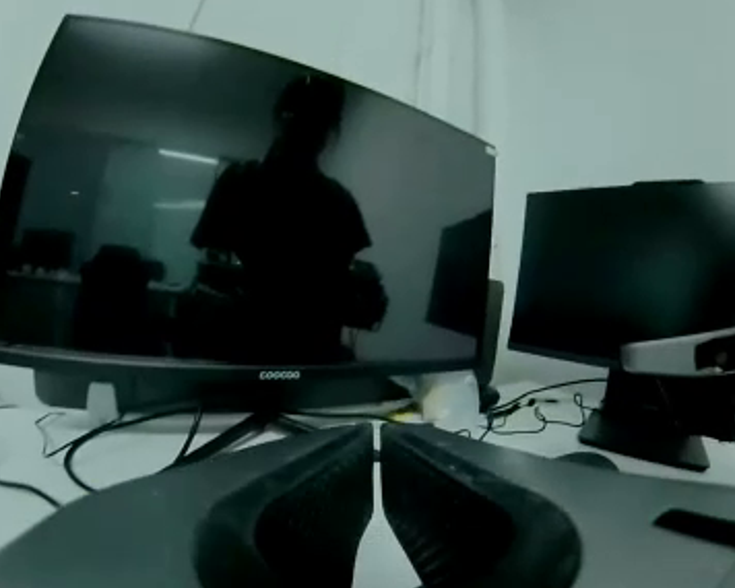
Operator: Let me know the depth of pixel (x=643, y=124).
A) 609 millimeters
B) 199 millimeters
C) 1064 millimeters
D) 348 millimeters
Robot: A) 609 millimeters
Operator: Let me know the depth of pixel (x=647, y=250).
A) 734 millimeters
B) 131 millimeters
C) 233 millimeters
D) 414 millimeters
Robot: D) 414 millimeters
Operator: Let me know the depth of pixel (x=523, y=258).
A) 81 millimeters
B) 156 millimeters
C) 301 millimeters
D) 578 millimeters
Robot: D) 578 millimeters
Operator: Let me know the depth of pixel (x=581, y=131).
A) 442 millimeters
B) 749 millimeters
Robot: B) 749 millimeters
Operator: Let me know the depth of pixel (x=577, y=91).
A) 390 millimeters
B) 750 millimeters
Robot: B) 750 millimeters
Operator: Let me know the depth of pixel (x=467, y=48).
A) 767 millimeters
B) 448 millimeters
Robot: A) 767 millimeters
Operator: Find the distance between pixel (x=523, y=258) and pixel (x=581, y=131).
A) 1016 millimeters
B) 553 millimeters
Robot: B) 553 millimeters
